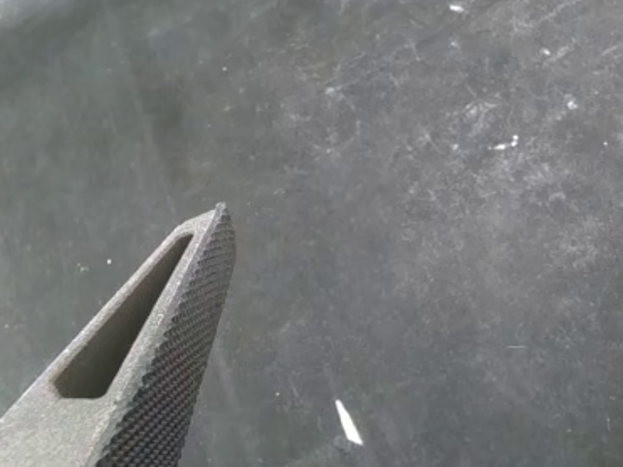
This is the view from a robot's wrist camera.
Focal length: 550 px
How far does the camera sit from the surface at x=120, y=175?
approx. 36cm
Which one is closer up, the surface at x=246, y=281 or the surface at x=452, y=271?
the surface at x=452, y=271
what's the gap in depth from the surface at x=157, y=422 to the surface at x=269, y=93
approx. 24cm
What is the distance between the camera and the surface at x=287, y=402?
approx. 25cm
